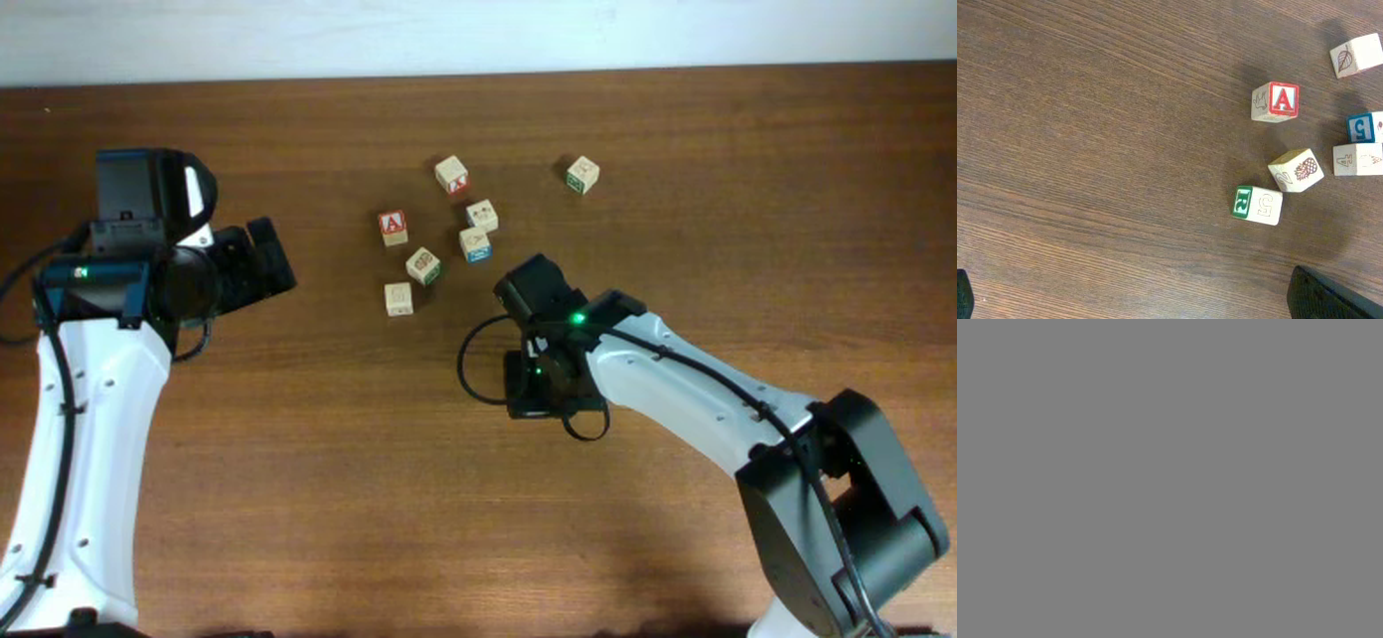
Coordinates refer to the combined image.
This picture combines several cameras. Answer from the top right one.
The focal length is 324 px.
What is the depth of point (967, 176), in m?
0.273
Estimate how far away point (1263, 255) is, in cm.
31.6
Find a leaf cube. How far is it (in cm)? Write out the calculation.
Position in the image: (1357, 56)
Edge pixels: (1352, 39), (1361, 71)
Size in the image = √((1361 - 1352)² + (71 - 39)²) = 33 px
Physical size ≈ 3.2 cm
Distance from the camera = focal length · physical size / size in the image = 324 · 3.2 / 33 = 31.4 cm
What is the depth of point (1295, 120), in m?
0.330
